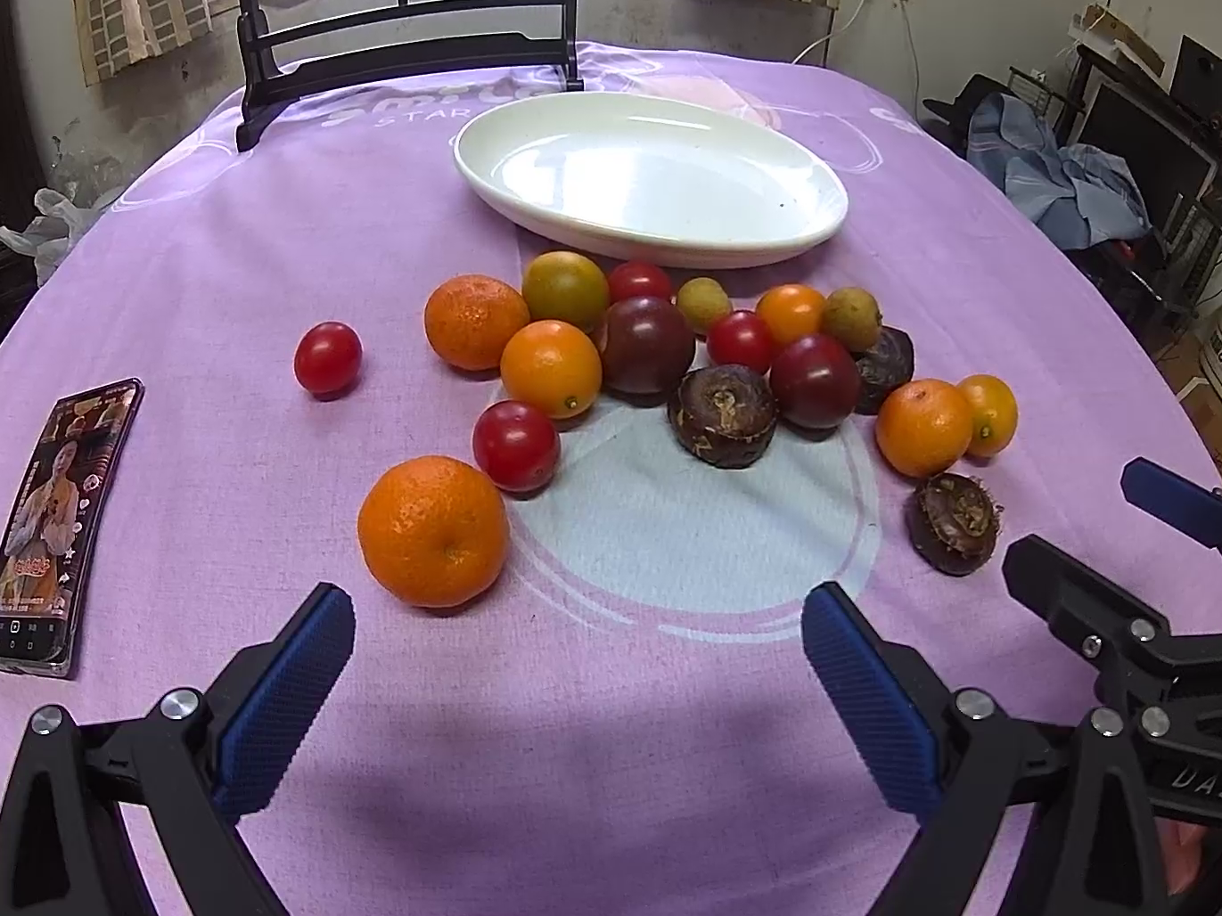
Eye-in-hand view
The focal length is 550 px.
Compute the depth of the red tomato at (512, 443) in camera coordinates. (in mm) It's roughly 177 mm from the lens.
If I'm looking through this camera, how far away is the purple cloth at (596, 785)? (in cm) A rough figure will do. Its depth is about 13 cm.
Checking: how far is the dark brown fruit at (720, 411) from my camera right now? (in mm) Around 195 mm.
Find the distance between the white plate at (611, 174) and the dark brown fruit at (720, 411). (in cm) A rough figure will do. 23 cm or so.
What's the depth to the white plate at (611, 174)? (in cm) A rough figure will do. I'd estimate 34 cm.
